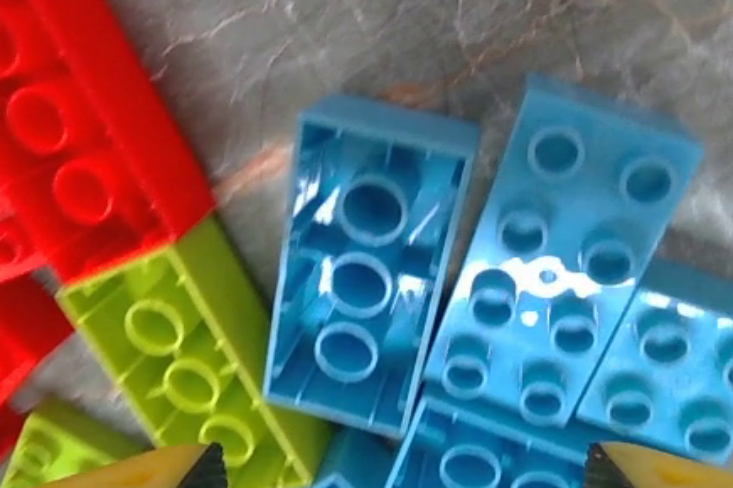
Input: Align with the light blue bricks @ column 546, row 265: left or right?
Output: Right
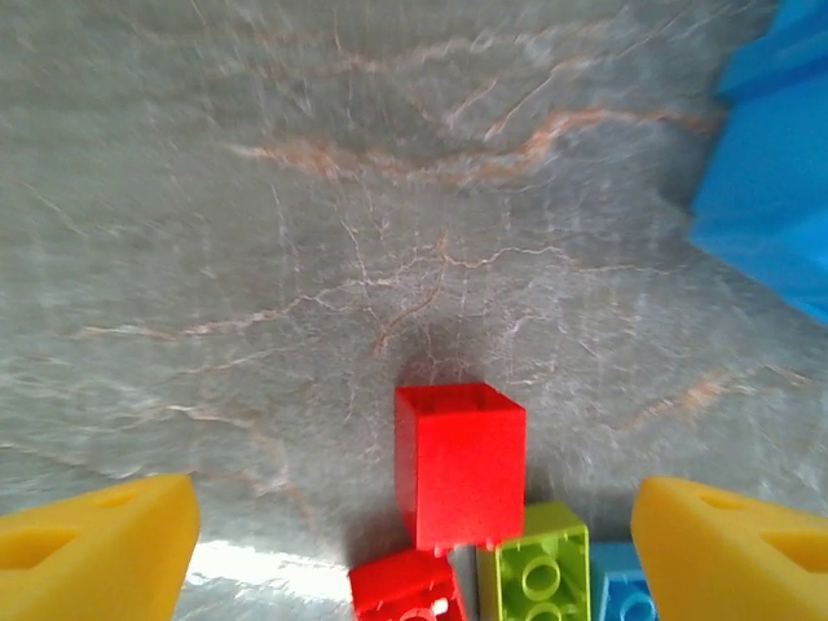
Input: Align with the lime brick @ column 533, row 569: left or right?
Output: Right
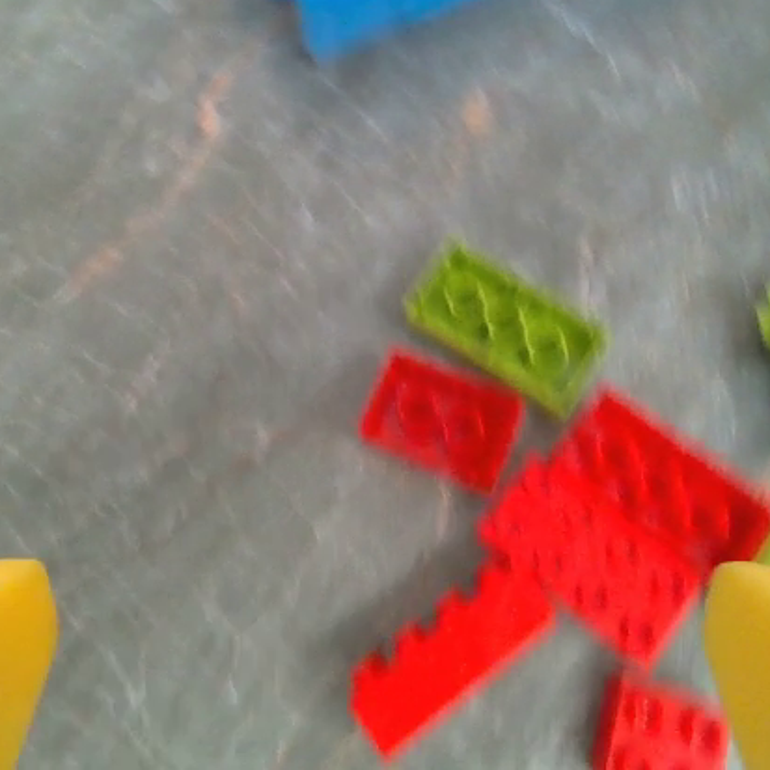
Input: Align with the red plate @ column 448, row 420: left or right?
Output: Right
